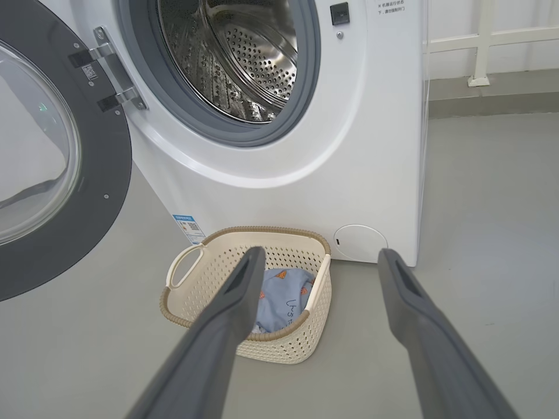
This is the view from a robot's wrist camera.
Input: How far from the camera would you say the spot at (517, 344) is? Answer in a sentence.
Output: It's 0.381 m away.
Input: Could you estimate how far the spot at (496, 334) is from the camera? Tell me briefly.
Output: Approximately 0.401 m.
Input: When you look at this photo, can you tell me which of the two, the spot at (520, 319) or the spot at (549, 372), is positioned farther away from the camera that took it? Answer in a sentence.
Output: The spot at (520, 319), it's more distant.
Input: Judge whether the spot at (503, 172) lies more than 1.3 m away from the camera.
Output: no
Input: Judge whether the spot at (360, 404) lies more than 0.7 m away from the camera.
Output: no
